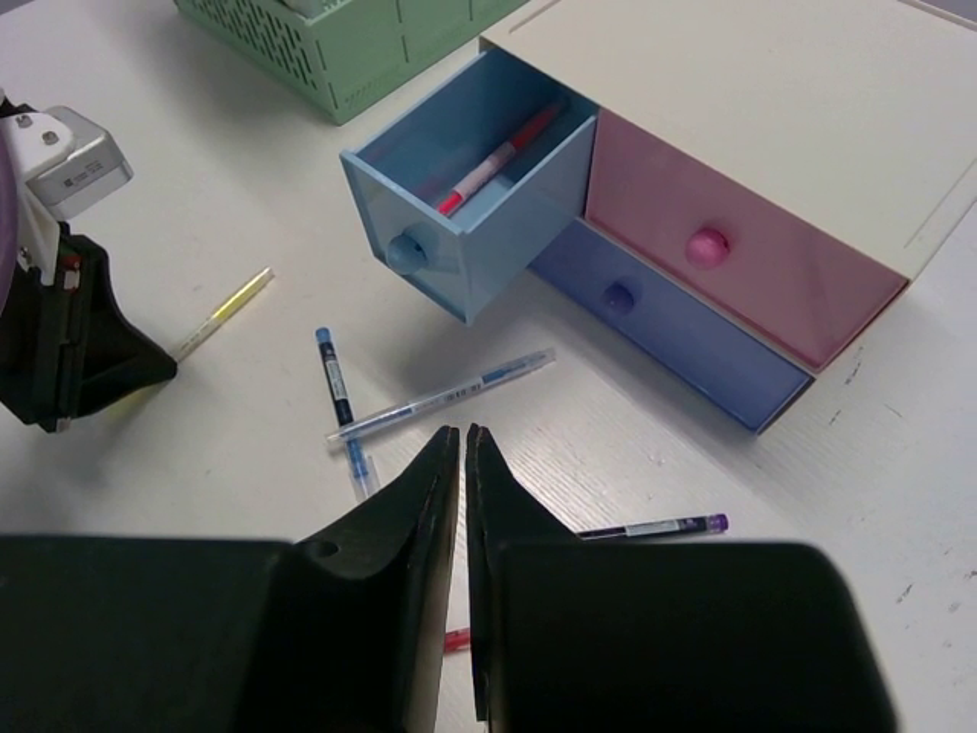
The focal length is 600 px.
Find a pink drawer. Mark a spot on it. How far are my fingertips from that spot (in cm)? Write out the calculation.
Where the fingertips would meet: at (463, 442), depth: about 14.9 cm
Pink drawer: at (799, 286), depth: about 26.6 cm
Ahead = object depth - fingertip depth = 26.6 - 14.9 = 11.7 cm
Right of the fingertips: about 14.5 cm
Down from the fingertips: about -5.6 cm
Total distance = sqrt(ahead^2 + right^2 + down^2) = sqrt(11.7^2 + 14.5^2 + (-5.6)^2) = 19.5 cm
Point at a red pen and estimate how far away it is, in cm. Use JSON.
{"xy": [527, 133], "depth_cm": 35.8}
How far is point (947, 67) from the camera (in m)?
0.281
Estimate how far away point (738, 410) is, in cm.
35.8
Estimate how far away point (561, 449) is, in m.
0.363
